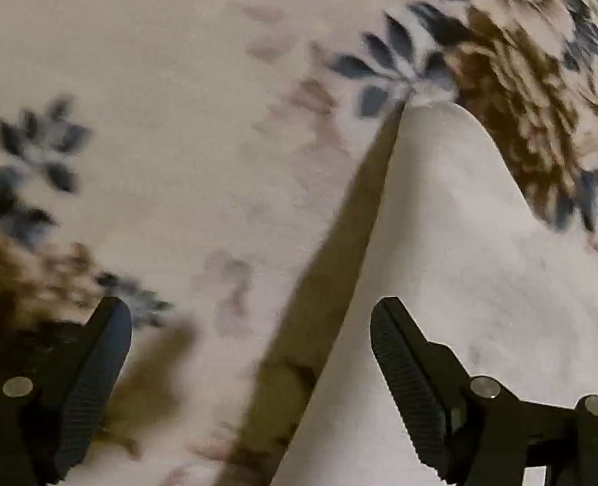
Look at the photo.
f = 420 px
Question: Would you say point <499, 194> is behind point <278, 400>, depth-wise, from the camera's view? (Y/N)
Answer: Y

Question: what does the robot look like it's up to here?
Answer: probably handling or folding fabric

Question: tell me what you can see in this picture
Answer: a two-fingered black gripper is held open above some cream fabric with a printed pattern. on the right, a plain pale piece of cloth comes to a rounded point and casts a shadow to its left. parts of the picture are a bit blurry.

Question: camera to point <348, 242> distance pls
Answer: The range from the camera to point <348, 242> is 20.0 centimetres.

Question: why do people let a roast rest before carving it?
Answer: resting helps the meat hold onto its juices so less runs out when you cut it.

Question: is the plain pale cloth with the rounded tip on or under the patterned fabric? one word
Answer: on

